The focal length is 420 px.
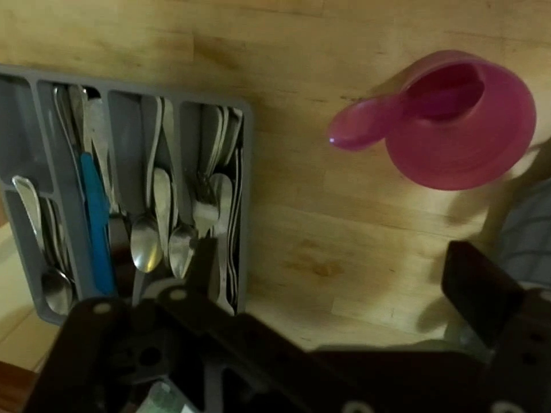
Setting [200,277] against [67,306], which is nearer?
[200,277]

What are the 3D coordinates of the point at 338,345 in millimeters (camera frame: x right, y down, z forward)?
(68, 152, 466)

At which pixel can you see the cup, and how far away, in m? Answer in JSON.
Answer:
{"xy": [476, 151], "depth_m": 0.278}

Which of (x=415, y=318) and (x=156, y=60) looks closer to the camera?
(x=156, y=60)

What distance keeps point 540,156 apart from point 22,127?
427mm

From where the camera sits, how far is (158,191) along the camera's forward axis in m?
0.401

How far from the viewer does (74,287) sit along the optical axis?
471 mm

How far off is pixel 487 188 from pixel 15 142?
1.354 ft

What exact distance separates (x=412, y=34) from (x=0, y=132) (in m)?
0.358

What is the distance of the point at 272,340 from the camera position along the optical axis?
0.293 feet

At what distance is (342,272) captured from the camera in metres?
0.415

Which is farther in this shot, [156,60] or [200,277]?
[156,60]

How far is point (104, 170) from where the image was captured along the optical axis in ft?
1.238

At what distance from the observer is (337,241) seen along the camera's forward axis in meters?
0.398

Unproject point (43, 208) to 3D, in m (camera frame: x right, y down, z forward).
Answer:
(-0.230, 0.002, 0.405)

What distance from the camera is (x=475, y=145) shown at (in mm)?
286

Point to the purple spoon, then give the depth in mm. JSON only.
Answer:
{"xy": [364, 124], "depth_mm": 211}

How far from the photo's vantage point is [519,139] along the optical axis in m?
0.240

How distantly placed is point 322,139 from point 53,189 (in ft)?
0.845
